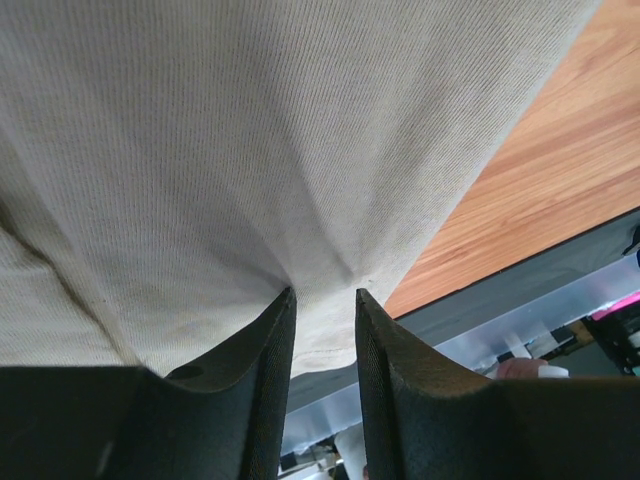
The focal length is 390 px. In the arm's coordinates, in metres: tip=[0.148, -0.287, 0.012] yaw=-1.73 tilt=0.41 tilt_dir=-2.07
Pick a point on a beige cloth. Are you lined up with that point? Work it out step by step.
Beige cloth: at (207, 154)
Where the gripper would land: (319, 286)
Offset right in the picture: about -0.024 m
Offset up in the picture: about 0.078 m
Picture right, in the arm's axes = (cos(yaw), sin(yaw)) = (cos(-1.73), sin(-1.73)) = (-0.159, -0.987)
Picture up, in the arm's axes = (-sin(yaw), cos(yaw)) = (0.987, -0.159)
Move = offset right * picture right + offset up * picture up = -0.024 * (-0.159, -0.987) + 0.078 * (0.987, -0.159) = (0.081, 0.011) m
Target = tip + move = (0.148, -0.287) + (0.081, 0.011) = (0.229, -0.276) m
Length of the move = sqrt(0.081^2 + 0.011^2) = 0.082 m
Lined up (within 0.02 m)? 0.082 >= 0.02, so no
